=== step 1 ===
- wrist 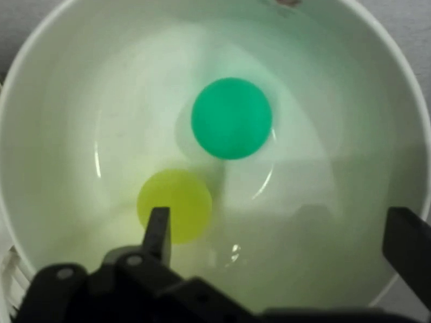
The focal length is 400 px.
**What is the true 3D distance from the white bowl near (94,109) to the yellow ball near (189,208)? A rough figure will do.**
about 7 cm

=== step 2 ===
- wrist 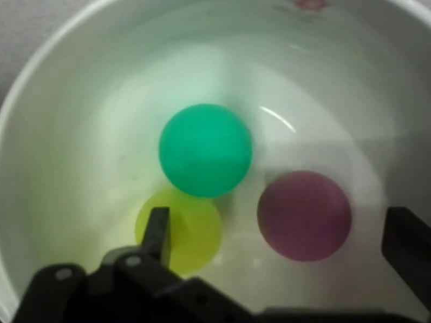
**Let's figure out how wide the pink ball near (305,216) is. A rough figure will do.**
about 4 cm

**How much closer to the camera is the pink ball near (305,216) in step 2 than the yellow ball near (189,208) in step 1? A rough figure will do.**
3 cm

